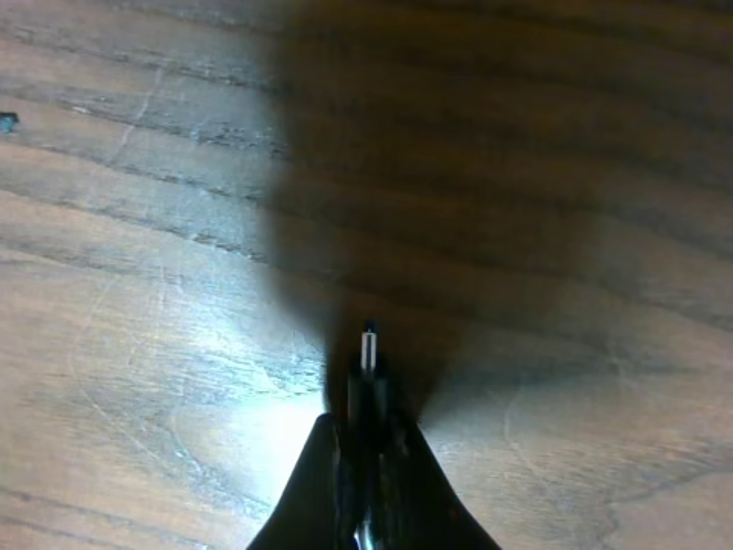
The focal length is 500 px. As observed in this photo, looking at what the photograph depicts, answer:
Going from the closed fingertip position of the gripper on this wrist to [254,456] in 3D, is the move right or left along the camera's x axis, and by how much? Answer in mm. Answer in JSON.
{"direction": "left", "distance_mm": 20}

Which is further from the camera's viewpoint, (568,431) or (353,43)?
(568,431)

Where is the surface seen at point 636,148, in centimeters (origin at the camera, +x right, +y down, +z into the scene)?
(3.6, -1.7, 6.7)

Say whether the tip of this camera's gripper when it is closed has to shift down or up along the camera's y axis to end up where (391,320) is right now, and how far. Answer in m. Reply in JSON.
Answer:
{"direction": "up", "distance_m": 0.027}

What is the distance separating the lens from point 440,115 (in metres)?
0.067

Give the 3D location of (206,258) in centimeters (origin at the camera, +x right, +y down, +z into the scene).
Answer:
(-2.6, -0.3, 8.1)

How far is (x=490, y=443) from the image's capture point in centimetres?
9.7

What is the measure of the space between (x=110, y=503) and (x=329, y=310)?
0.269 feet

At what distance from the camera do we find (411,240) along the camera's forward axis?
0.077m

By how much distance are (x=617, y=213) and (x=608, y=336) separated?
2.2cm

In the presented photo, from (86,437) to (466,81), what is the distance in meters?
0.105

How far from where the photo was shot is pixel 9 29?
65 millimetres

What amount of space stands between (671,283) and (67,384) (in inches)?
4.39

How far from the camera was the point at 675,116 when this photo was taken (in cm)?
6.5

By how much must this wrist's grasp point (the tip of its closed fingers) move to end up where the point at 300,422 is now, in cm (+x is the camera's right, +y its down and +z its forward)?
(-1.0, -0.5, 0.3)

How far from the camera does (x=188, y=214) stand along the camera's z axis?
7.7 cm

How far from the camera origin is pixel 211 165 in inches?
2.88

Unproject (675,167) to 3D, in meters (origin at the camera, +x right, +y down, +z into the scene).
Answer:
(0.042, -0.015, 0.068)

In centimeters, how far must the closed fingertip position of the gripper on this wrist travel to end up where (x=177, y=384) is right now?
3.6

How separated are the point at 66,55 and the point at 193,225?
29 millimetres

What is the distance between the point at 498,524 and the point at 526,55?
0.095 m

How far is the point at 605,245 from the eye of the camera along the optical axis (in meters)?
0.074

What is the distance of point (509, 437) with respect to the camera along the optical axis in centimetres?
9.5

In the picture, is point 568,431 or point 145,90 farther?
point 568,431

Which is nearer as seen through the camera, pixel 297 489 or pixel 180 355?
pixel 297 489
